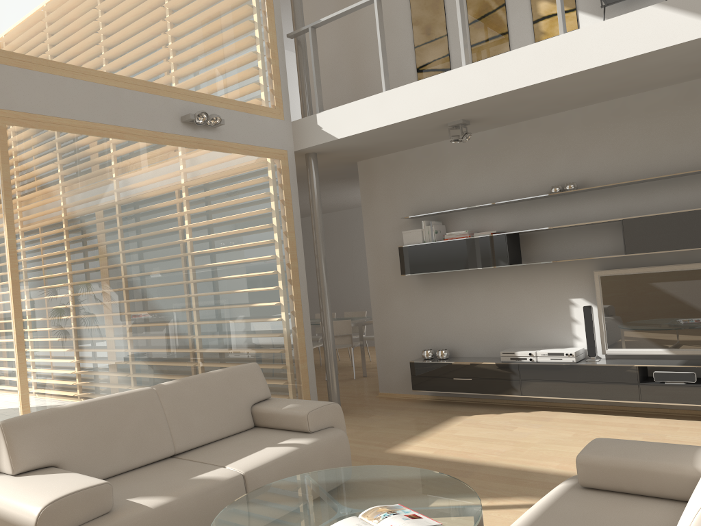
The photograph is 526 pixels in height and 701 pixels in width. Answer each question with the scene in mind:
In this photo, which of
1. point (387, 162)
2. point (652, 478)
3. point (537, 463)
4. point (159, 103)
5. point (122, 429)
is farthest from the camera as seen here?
point (387, 162)

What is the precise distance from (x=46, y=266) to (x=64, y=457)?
1.46 meters

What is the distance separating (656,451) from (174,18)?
15.5ft

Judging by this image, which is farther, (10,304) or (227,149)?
(227,149)

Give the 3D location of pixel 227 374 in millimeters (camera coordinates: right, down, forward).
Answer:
(-845, 765, 4175)

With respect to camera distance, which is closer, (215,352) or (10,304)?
(10,304)

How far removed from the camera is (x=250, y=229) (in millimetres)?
5551

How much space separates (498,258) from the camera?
5645 mm

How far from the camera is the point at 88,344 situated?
14.0 feet

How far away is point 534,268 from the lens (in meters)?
5.74

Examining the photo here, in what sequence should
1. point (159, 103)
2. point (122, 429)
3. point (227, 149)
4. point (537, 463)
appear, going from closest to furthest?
point (122, 429)
point (537, 463)
point (159, 103)
point (227, 149)

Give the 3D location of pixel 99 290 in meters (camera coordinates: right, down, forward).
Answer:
(-1.80, 0.20, 4.36)

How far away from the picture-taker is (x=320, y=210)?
6.24m

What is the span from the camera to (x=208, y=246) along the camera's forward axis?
5.16m

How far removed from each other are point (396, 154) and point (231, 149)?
78.0 inches

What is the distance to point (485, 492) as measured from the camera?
12.3 ft

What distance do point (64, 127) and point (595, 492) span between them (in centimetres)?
398

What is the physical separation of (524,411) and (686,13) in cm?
348

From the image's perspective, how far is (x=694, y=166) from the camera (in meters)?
4.88

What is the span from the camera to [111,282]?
444 cm

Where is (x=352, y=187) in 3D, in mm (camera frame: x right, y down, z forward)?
(35, -1120, 8985)

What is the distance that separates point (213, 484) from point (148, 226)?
7.58ft
